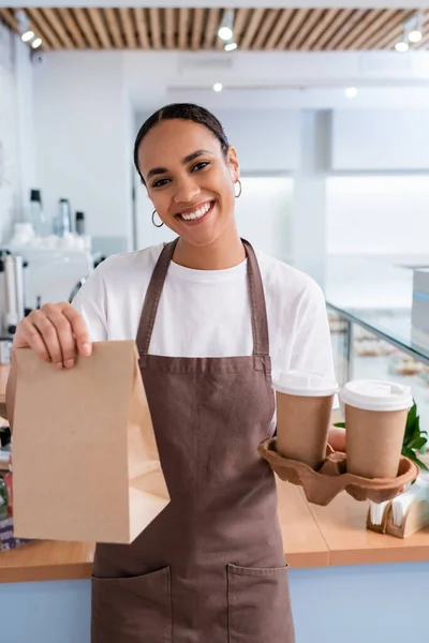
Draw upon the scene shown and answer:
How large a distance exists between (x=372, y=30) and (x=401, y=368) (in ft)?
8.80

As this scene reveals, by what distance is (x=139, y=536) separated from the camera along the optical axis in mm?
1175

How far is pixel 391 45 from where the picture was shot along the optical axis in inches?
187

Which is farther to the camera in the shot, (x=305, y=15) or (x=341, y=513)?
(x=305, y=15)

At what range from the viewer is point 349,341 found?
8.55ft

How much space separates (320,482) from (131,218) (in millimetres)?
4812

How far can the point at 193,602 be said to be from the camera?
1.16 m

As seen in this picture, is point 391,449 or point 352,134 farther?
point 352,134

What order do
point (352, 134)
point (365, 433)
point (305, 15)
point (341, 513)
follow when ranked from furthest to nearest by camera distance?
point (352, 134)
point (305, 15)
point (341, 513)
point (365, 433)

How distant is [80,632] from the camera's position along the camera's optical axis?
1445 millimetres

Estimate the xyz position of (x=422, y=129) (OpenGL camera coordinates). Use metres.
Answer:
(1.94, 1.80, -5.86)

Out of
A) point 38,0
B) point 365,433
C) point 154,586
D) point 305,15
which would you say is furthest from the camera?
point 305,15

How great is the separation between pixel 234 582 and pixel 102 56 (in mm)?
4384

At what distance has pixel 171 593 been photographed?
1164 millimetres

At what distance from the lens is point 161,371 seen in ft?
3.73

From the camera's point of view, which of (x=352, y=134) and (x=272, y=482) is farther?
(x=352, y=134)

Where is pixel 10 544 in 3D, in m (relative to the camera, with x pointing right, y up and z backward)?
(-0.46, -0.50, -1.41)

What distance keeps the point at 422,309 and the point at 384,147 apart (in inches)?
170

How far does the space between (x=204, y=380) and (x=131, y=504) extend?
0.33 metres

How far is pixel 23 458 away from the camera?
34.2 inches

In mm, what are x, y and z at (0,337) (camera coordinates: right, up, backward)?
(-924, -67, -2707)

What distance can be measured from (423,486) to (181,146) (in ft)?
3.05

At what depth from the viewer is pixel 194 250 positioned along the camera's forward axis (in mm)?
1190
